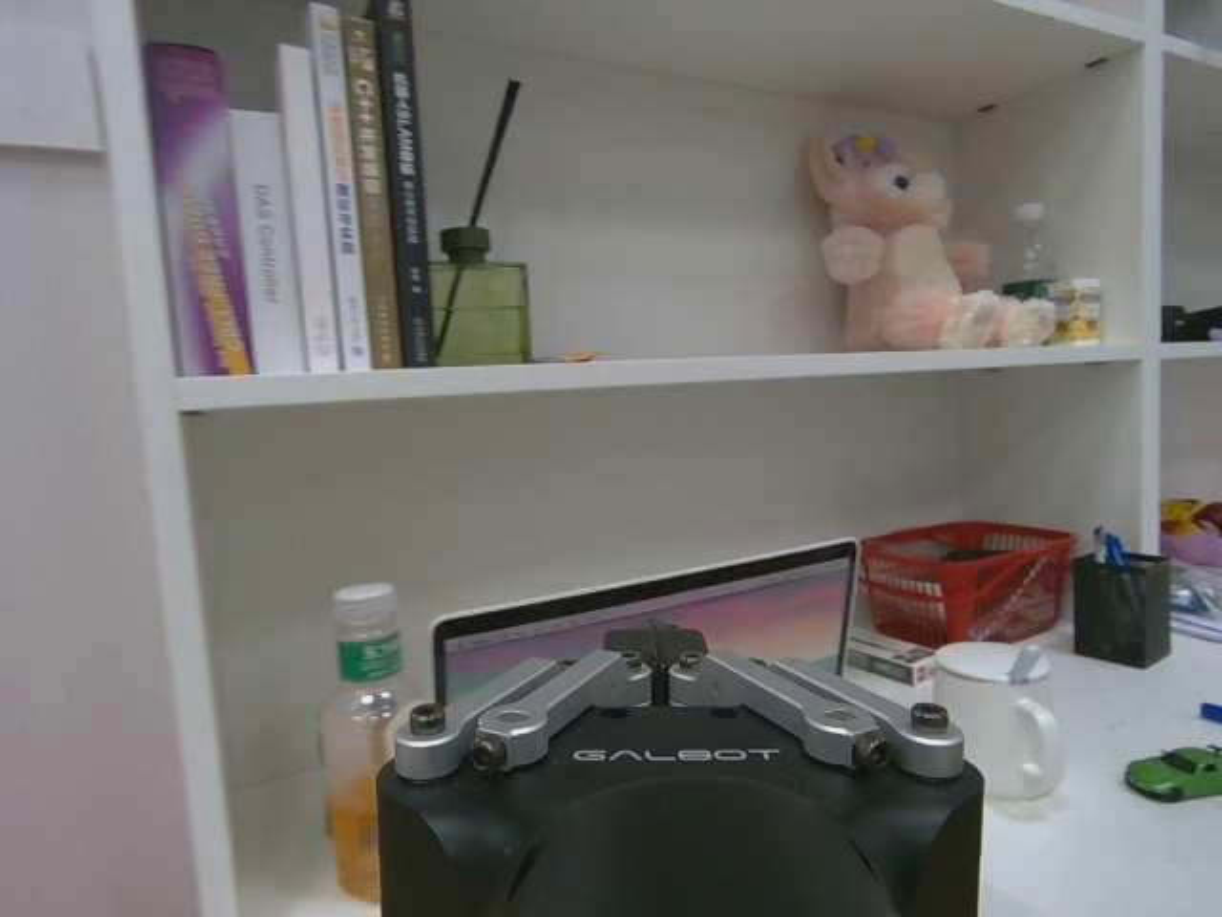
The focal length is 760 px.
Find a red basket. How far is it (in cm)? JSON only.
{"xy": [930, 600], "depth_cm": 85.4}
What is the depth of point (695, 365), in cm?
57.1
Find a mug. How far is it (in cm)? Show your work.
Position in the image: (999, 705)
Endpoints: (985, 642), (1011, 797)
Size in the image = sqrt((1011 - 985)**2 + (797 - 642)**2) = 157 px
Actual size ~ 11.7 cm
Depth = focal length * actual size / size in the image = 760 * 11.7 / 157 = 56.6 cm
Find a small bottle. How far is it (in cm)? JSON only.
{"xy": [482, 329], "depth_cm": 61.1}
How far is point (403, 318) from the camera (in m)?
0.520
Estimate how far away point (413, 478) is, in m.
0.719
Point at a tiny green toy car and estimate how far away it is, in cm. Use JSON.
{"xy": [1177, 774], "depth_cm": 55.3}
